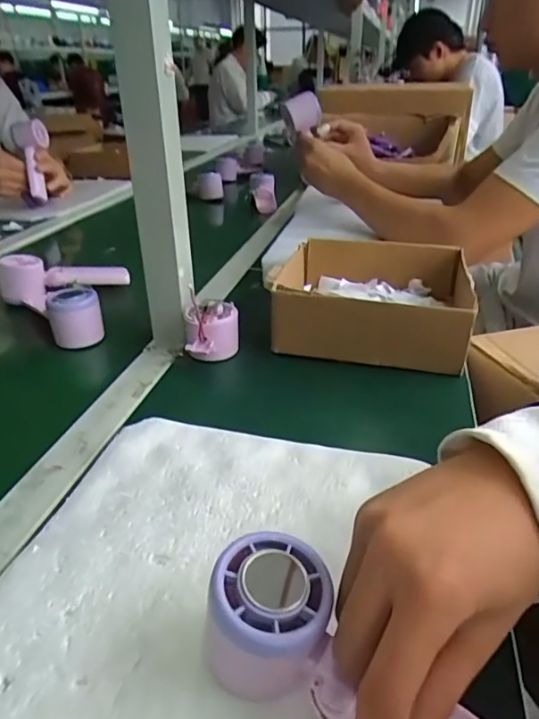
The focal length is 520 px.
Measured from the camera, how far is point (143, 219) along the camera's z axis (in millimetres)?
532

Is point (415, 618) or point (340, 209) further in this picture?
point (340, 209)

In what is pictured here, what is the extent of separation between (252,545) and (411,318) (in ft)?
1.04

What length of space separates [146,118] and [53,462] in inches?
12.15

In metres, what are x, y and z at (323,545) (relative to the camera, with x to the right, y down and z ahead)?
(0.034, 0.116, 0.326)

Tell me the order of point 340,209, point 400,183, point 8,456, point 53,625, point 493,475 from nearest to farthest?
1. point 493,475
2. point 53,625
3. point 8,456
4. point 340,209
5. point 400,183

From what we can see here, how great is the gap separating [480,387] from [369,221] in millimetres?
421

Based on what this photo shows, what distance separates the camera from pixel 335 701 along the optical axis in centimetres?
22.2

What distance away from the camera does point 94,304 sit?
0.58 m

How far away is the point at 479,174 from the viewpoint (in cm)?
110.4

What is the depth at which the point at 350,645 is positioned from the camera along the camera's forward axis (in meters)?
0.22

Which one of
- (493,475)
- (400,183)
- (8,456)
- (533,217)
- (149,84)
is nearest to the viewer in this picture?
(493,475)

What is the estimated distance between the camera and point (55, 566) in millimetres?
312

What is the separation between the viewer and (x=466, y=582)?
0.20 m

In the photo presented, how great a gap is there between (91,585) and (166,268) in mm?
332

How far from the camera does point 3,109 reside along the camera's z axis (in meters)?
1.18

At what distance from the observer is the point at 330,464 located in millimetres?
392

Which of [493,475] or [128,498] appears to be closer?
[493,475]

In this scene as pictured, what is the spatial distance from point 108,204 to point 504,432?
0.98 metres

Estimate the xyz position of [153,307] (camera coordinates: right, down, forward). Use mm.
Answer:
(-127, -57, 571)

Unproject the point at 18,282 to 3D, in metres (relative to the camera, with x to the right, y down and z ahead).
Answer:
(-0.322, -0.099, 0.673)

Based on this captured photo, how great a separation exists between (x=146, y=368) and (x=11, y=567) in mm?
254

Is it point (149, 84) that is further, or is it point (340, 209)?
point (340, 209)
